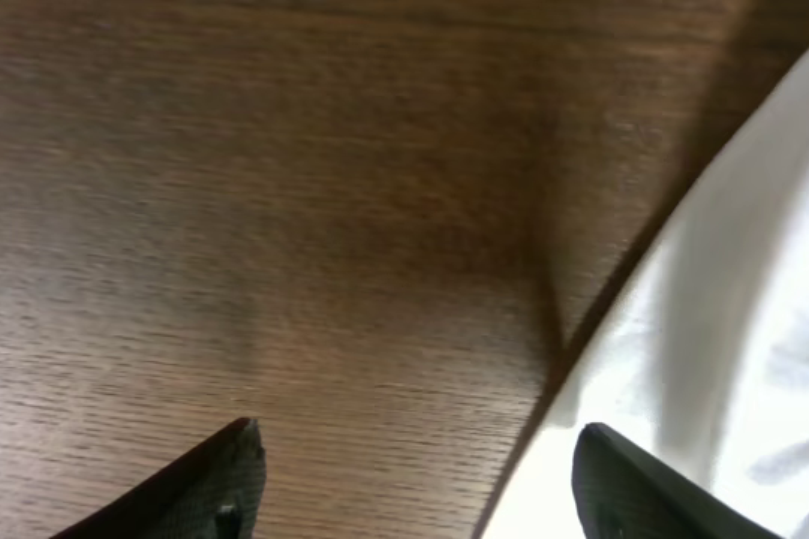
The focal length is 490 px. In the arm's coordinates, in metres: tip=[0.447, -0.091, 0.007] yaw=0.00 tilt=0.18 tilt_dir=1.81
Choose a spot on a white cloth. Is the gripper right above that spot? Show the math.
White cloth: pixel (740, 366)
Where the gripper would land: (420, 407)
Error right in the picture ≈ 0.064 m
Error up in the picture ≈ 0.015 m
Picture right, in the arm's axes = (cos(yaw), sin(yaw)) = (cos(0.00), sin(0.00)) = (1.000, 0.000)
Picture up, in the arm's axes = (-sin(yaw), cos(yaw)) = (0.000, 1.000)
Move = error right × picture right + error up × picture up = 0.064 × (1.000, 0.000) + 0.015 × (0.000, 1.000) = (0.064, 0.015) m
Goal = tip + move = (0.447, -0.091) + (0.064, 0.015) = (0.511, -0.076) m
Length of the move = √(0.064² + 0.015²) = 0.066 m
Lined up (within 0.02 m)? 0.066 ≥ 0.02, so no
